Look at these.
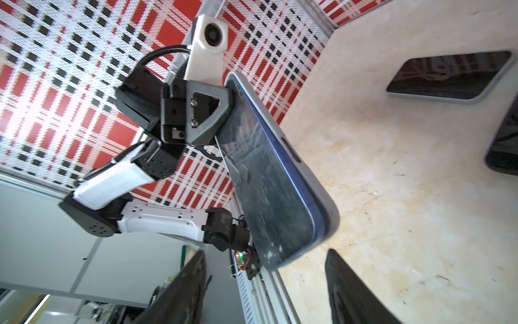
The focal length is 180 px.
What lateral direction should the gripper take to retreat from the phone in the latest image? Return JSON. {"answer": "left"}
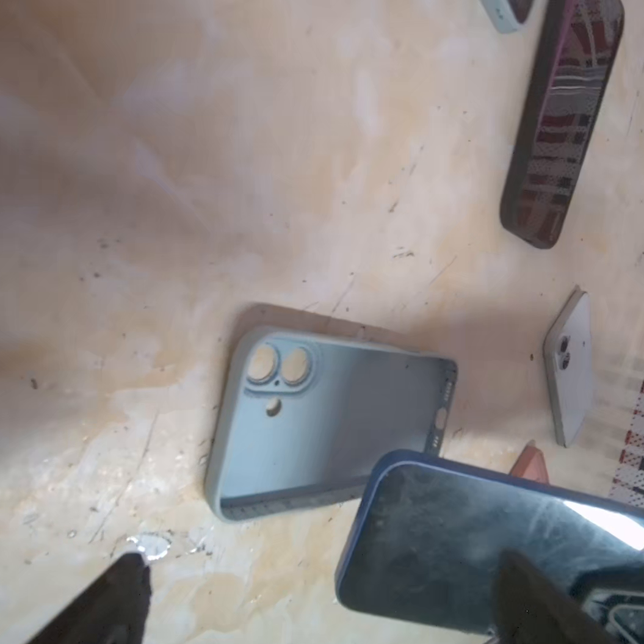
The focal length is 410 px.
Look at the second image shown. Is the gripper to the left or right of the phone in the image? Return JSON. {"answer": "left"}
